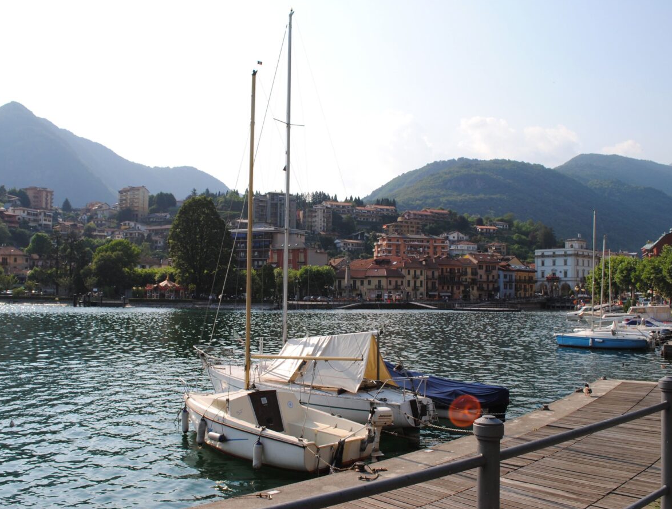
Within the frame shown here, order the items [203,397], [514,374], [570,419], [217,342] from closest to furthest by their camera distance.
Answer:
[570,419] < [203,397] < [514,374] < [217,342]

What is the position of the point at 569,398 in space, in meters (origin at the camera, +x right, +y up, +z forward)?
(7.87, -4.86, 19.36)

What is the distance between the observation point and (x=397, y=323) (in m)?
72.8

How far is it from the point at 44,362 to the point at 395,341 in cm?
2709

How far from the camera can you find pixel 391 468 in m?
11.7

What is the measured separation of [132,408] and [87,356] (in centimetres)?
1729

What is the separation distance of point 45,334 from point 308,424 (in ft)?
143

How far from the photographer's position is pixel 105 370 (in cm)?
3150

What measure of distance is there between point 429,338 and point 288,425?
37.9 m

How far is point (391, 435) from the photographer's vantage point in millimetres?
18349

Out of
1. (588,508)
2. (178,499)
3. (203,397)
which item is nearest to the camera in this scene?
(588,508)

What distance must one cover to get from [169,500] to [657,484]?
9.94 m

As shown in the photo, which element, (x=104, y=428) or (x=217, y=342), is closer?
(x=104, y=428)

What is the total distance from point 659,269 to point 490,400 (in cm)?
6286

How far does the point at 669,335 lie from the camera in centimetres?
4930

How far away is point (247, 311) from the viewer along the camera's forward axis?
18.6m

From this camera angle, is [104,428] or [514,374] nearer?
[104,428]

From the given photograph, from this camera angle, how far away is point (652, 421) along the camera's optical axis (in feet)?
47.8

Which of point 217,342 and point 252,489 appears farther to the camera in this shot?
point 217,342

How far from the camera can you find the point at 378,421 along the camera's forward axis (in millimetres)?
15972

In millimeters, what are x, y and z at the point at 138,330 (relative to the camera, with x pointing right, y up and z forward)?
(-19407, -7538, 56647)

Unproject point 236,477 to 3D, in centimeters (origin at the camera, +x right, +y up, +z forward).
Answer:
(-249, -556, 1431)

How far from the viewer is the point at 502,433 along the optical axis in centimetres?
329
